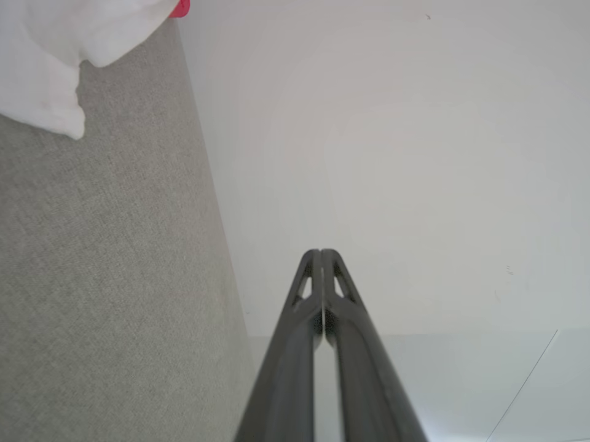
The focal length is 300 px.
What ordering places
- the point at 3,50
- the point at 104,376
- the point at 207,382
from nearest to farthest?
the point at 3,50
the point at 104,376
the point at 207,382

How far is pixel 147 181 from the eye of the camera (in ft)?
0.846

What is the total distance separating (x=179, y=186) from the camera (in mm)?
312

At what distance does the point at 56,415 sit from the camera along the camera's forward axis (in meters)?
0.174

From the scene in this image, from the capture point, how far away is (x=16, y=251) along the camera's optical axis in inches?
6.03

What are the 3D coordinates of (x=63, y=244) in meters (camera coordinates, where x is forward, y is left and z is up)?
(0.179, 0.129, -0.013)

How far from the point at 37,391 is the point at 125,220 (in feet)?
0.365

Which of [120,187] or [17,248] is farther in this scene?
[120,187]

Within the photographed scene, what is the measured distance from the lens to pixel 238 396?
482mm

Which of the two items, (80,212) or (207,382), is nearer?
(80,212)

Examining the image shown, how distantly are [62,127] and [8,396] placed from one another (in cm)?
13.7

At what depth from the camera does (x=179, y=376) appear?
0.297 m

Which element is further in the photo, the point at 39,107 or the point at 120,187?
the point at 120,187

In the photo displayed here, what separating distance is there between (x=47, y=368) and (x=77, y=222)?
8.0cm

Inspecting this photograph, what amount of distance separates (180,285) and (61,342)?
5.15 inches

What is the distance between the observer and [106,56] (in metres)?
0.175

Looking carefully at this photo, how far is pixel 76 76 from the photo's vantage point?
0.609 feet

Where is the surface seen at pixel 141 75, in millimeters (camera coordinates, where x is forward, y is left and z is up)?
(254, 125, 119)

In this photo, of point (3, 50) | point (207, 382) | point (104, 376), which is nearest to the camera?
point (3, 50)

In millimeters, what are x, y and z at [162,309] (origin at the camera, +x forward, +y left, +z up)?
(272, 113, -76)

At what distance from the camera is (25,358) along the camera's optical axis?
158mm

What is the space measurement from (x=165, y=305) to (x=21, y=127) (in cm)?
17.4

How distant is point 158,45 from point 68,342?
254 millimetres
